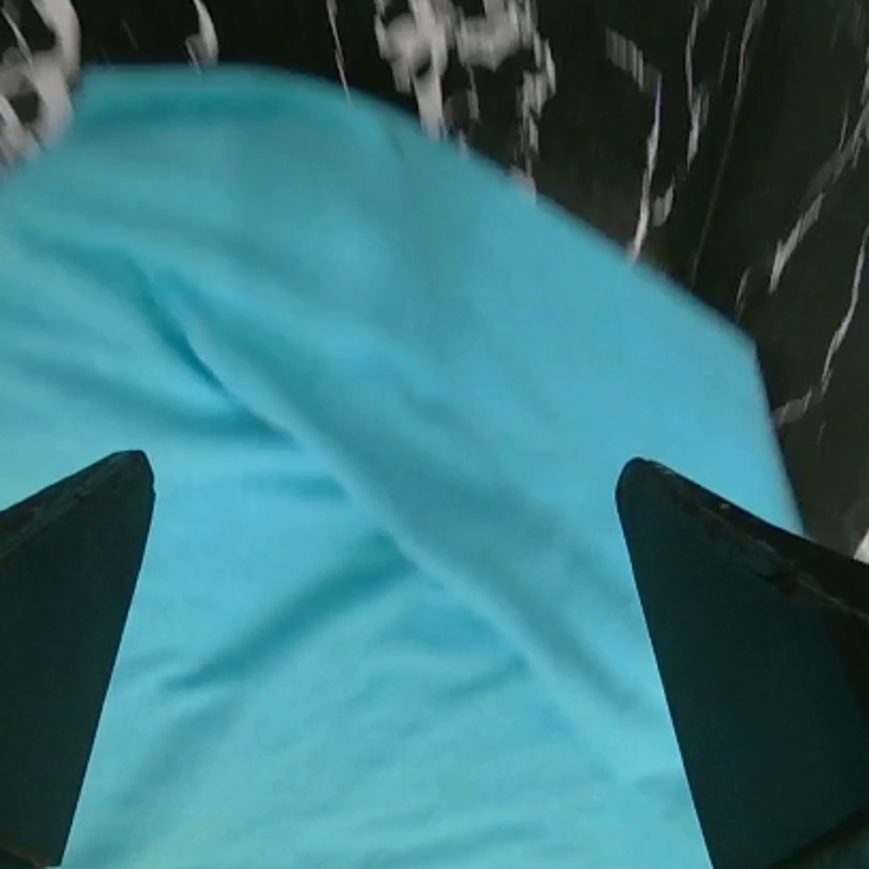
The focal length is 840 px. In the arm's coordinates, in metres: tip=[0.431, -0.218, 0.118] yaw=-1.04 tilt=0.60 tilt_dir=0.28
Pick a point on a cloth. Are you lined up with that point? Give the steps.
Cloth: at (385, 374)
Spot straight below the gripper: (333, 345)
Error right in the image ≈ 0.015 m
Error up in the image ≈ -0.010 m
Image right, in the arm's axes = (cos(yaw), sin(yaw)) = (cos(-1.04), sin(-1.04)) = (0.506, -0.862)
Image up, in the arm's axes = (-sin(yaw), cos(yaw)) = (0.862, 0.506)
Move = error right × image right + error up × image up = 0.015 × (0.506, -0.862) + (-0.010) × (0.862, 0.506) = (-0.001, -0.018) m
Goal = tip + move = (0.431, -0.218) + (-0.001, -0.018) = (0.430, -0.236) m
Length of the move = √((-0.001)² + (-0.018)²) = 0.018 m
Lined up (within 0.02 m)? 0.018 < 0.02, so yes
